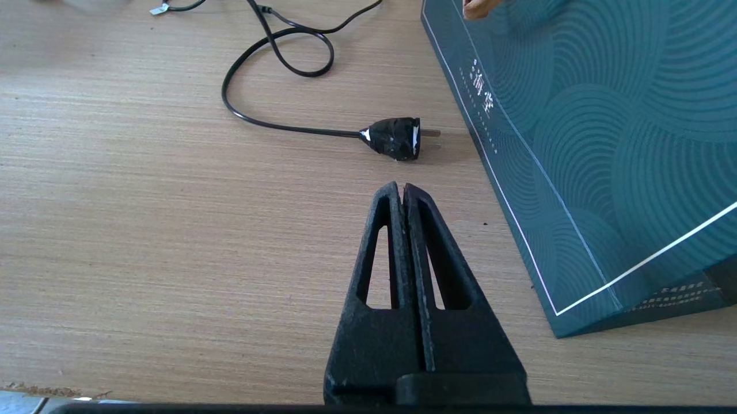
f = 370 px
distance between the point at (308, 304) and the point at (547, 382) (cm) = 15.2
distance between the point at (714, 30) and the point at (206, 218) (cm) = 28.0
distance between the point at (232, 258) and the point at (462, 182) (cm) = 18.0
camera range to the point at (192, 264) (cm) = 25.0
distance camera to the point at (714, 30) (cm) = 11.7
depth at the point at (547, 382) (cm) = 21.9
